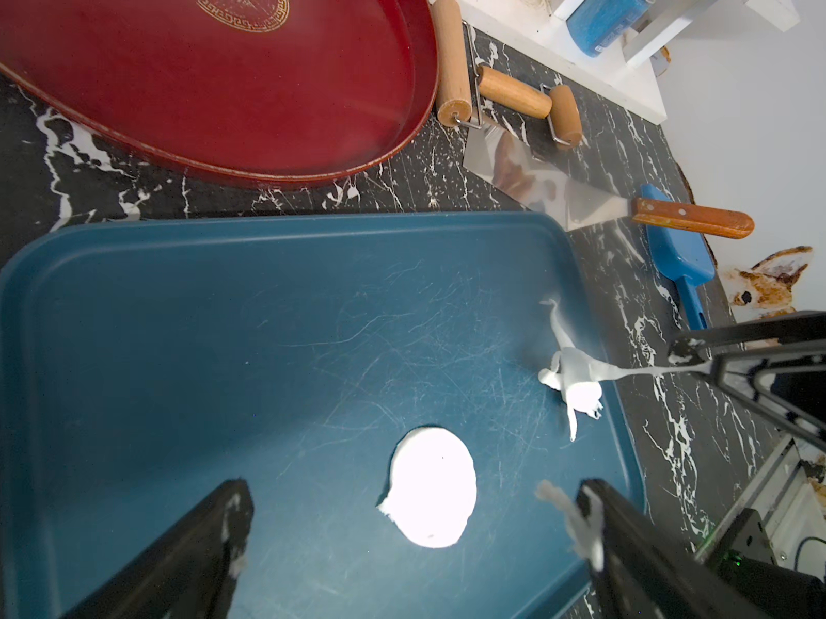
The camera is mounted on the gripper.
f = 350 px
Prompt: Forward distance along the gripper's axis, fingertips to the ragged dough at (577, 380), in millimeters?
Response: approximately 157 mm

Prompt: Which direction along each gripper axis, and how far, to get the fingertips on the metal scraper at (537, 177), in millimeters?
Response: 123 mm right; 35 mm up; 305 mm forward

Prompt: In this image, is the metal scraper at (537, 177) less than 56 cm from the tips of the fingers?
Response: yes

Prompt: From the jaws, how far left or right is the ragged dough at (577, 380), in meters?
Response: 0.128 m right

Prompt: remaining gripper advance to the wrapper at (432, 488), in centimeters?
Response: approximately 7.7 cm

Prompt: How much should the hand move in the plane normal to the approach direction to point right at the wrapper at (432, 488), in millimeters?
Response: 10 mm right; 100 mm down

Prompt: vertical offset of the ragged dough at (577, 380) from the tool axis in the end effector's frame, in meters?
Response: 0.088 m down

